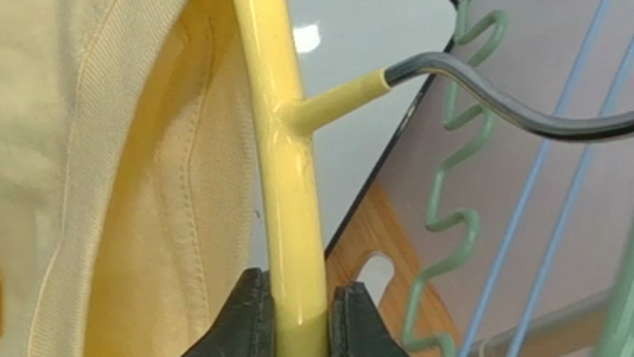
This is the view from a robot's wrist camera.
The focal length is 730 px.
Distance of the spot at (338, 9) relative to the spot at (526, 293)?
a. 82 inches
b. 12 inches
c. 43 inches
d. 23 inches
b

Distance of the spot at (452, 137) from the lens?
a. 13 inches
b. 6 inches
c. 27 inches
c

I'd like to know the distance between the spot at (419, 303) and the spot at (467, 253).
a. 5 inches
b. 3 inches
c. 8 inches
b

